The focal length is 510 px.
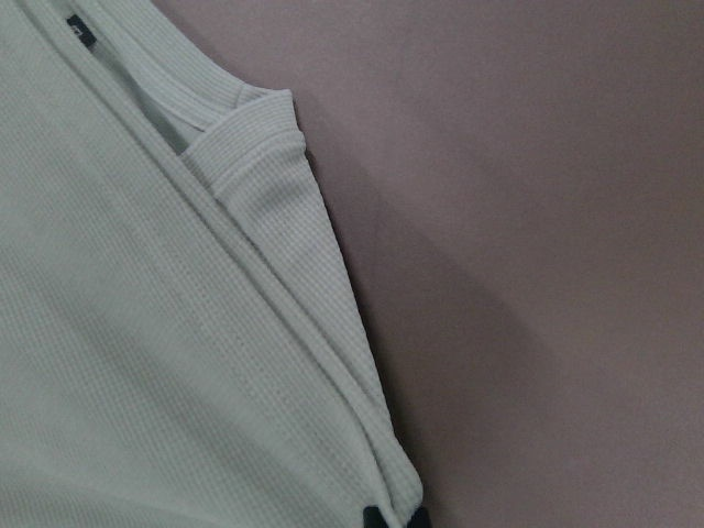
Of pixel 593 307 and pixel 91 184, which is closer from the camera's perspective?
pixel 593 307

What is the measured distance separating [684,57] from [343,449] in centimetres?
18.1

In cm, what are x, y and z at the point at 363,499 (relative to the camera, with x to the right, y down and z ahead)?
(0.3, 7.6, 16.2)

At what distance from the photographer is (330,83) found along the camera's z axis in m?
0.19

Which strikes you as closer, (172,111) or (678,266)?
(678,266)

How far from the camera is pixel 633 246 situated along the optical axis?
0.597 feet

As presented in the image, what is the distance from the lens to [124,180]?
20.1cm

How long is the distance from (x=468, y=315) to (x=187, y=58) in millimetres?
148

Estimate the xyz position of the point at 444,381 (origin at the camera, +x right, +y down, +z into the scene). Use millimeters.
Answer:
(35, 45, 192)

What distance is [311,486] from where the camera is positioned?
168 mm

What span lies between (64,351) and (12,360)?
2.5cm

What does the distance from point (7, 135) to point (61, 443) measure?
0.13 metres

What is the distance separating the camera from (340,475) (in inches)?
6.52

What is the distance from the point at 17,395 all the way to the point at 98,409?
41 millimetres

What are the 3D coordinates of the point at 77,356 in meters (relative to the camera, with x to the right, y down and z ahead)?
(-0.110, 0.038, 0.202)

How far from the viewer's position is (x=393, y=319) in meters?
0.19

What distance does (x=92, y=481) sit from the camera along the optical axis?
0.648 ft

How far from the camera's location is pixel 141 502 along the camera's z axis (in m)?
0.19

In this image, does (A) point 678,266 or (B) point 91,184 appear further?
(B) point 91,184

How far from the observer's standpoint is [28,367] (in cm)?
20.6

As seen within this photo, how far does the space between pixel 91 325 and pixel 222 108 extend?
100 mm
